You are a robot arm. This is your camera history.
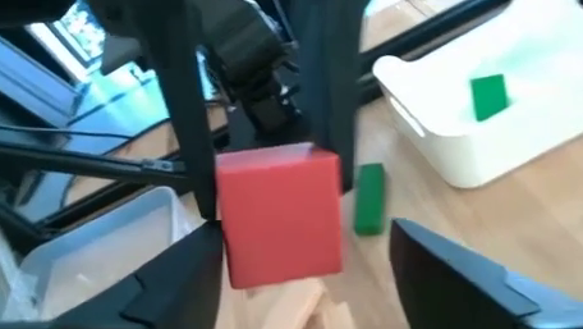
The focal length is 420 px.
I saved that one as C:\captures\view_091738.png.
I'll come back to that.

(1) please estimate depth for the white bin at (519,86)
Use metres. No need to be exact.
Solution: 0.43
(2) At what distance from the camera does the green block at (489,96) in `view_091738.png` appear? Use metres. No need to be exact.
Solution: 0.41
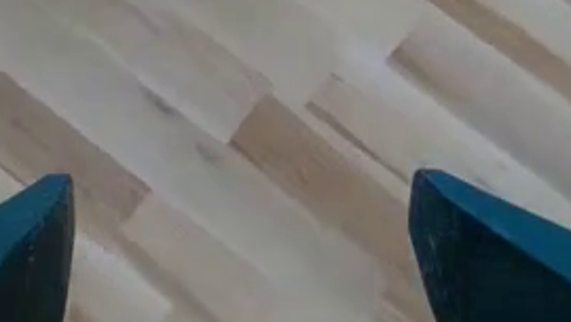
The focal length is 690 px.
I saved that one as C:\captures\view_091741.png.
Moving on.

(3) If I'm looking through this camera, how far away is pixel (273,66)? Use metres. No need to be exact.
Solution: 0.39
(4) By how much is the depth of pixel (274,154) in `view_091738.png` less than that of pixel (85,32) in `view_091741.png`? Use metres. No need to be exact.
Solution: 0.27
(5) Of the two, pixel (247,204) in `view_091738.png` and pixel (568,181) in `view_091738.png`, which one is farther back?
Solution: pixel (568,181) in `view_091738.png`
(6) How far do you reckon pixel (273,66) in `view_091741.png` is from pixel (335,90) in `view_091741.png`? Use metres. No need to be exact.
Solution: 0.04
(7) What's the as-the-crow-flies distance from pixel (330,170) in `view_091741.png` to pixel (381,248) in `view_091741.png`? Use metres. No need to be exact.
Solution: 0.05
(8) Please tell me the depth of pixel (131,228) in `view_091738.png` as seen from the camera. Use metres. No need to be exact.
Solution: 0.53
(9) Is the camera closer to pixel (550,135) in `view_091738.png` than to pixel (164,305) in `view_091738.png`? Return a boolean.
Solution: False
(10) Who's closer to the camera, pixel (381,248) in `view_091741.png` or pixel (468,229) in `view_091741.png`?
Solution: pixel (468,229) in `view_091741.png`
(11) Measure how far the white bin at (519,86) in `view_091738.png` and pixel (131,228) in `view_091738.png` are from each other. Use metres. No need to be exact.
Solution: 0.48
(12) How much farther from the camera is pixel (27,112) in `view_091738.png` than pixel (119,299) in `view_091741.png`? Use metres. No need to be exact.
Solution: 2.21
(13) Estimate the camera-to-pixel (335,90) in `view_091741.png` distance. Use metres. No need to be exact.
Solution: 0.40
